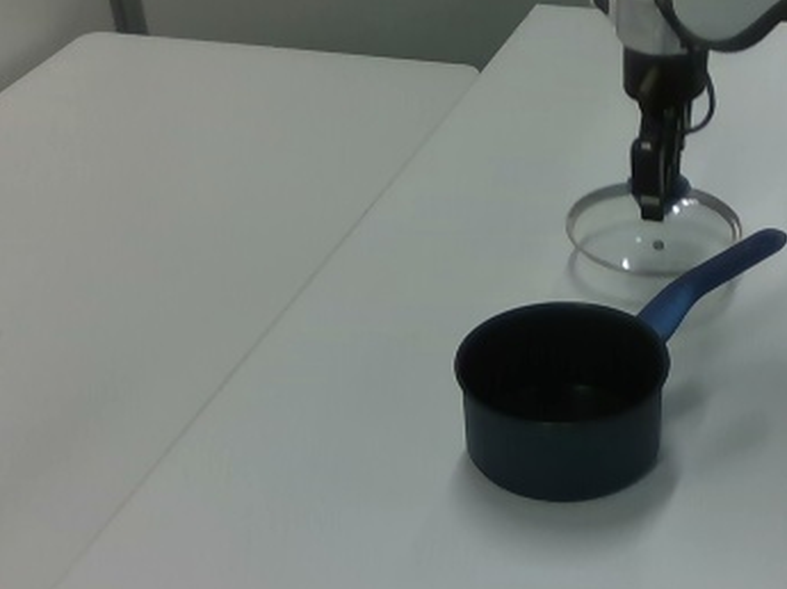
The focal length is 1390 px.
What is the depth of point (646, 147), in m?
1.23
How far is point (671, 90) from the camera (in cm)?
121.5
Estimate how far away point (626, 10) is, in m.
1.18
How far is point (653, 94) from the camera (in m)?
1.22
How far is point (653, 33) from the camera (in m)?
1.18
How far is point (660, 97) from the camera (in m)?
1.22
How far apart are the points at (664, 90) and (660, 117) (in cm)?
2.7
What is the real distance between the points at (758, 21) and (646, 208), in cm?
28.7
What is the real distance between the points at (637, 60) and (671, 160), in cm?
10.4
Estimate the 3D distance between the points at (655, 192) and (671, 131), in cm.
5.7
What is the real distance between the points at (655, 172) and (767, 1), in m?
0.24
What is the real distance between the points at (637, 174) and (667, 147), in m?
0.04
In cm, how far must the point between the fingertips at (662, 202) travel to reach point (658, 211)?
4.5
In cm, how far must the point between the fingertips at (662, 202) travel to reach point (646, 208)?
4.6
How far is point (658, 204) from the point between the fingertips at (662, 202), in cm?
4.9
